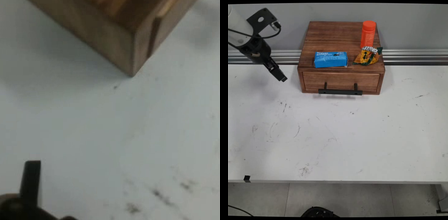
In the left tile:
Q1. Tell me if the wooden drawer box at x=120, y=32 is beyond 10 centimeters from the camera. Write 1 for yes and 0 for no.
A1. 1

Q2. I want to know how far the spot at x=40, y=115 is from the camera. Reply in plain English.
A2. Somewhere near 36.0 centimeters.

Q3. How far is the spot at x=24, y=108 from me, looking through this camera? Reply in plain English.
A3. Somewhere near 36.1 centimeters.

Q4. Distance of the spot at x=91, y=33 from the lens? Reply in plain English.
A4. It's roughly 29.9 centimeters from the lens.

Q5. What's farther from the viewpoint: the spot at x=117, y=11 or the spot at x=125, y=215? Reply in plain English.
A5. Looks like the spot at x=125, y=215.

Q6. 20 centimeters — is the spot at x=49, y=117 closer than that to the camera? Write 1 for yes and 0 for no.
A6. 0

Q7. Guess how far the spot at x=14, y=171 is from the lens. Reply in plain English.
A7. The spot at x=14, y=171 sits about 35.7 centimeters away.

